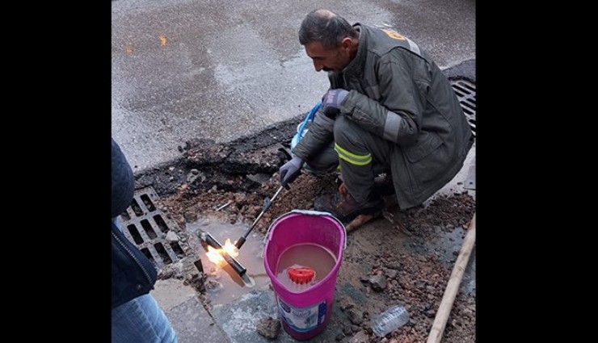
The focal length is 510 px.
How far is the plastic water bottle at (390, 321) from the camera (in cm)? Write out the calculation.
Endpoints: (373, 331), (407, 310)
Actual size ≈ 25.0 cm
Size in the image = sqrt((407 - 373)^2 + (331 - 310)^2) = 40 px
Distance = focal length * actual size / size in the image = 510 * 25.0 / 40 = 318.8 cm
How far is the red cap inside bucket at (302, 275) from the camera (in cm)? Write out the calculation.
Endpoints: (287, 275), (315, 275)
Actual size ≈ 16.4 cm
Size in the image = 315 - 287 = 28 px
Distance = focal length * actual size / size in the image = 510 * 16.4 / 28 = 298.7 cm
